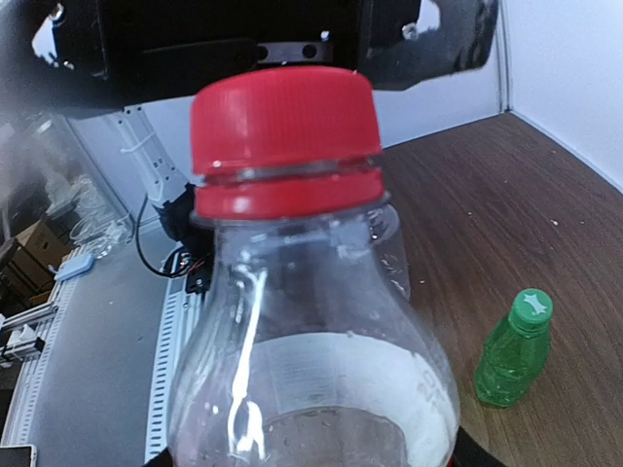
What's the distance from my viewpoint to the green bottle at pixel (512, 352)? The camera is 21.0 cm from the green bottle at pixel (512, 352).
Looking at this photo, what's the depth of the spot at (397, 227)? That's 31.9 cm.
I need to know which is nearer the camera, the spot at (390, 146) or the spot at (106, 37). The spot at (106, 37), by the look of it.
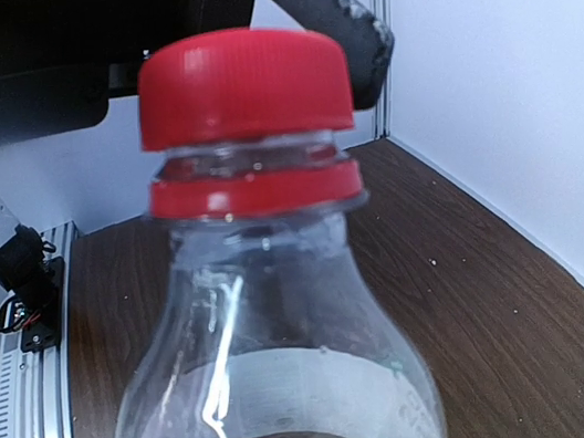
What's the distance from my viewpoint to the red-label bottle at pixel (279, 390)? The camera is 5.7 cm from the red-label bottle at pixel (279, 390).
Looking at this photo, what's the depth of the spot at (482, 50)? That's 52.3 cm.
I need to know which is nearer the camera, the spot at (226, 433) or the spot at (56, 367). The spot at (226, 433), by the look of it.
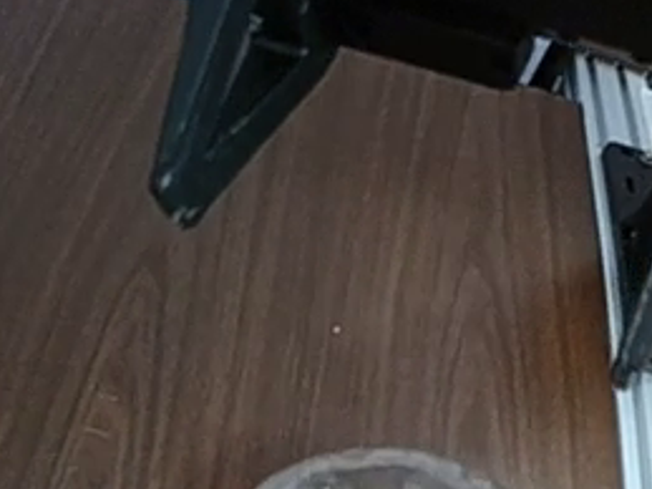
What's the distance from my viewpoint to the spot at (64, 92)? The camera is 52.9 cm from the spot at (64, 92).
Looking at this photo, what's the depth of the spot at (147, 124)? That's 52.5 cm.
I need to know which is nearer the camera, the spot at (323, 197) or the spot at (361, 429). The spot at (361, 429), by the look of it.
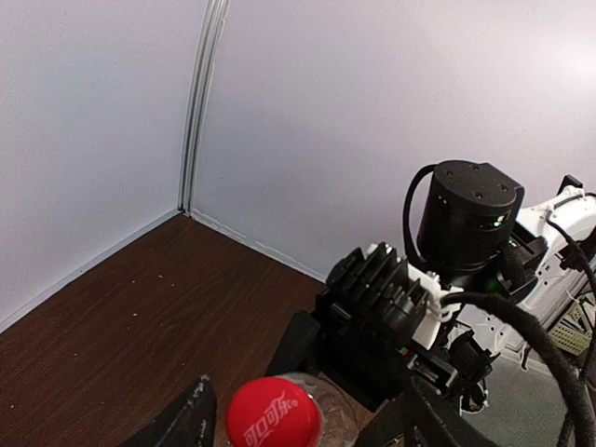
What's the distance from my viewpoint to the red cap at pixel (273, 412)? The camera is 8.5 cm from the red cap at pixel (273, 412).
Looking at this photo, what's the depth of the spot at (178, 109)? That's 66.6 cm.
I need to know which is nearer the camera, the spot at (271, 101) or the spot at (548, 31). The spot at (548, 31), by the look of it.
